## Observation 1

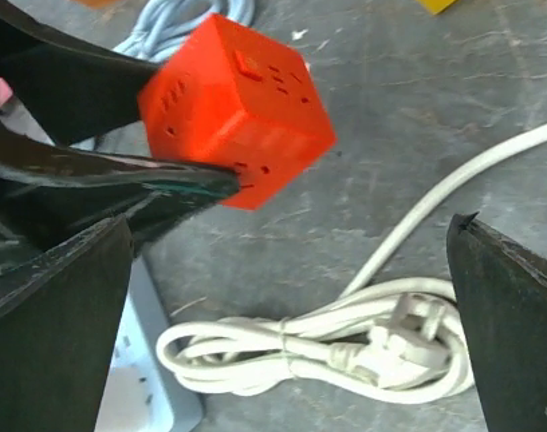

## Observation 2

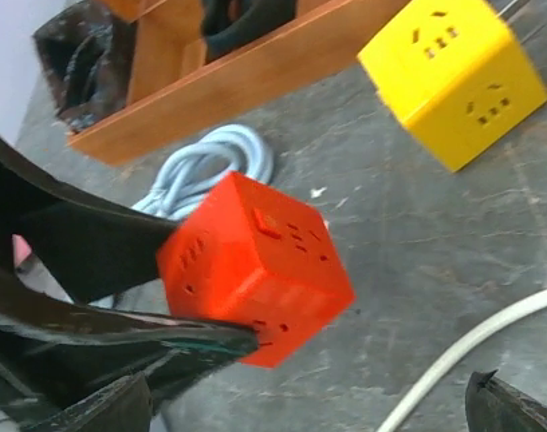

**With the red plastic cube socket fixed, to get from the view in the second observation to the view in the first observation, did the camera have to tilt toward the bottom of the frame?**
yes

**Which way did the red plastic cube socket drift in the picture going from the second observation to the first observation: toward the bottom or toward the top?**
toward the top

